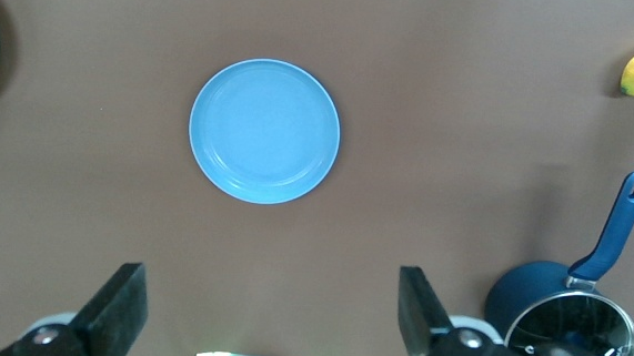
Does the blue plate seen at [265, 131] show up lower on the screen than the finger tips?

no

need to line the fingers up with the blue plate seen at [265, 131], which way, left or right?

left

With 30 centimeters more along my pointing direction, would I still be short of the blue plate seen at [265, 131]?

yes

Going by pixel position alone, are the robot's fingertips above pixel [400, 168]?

no

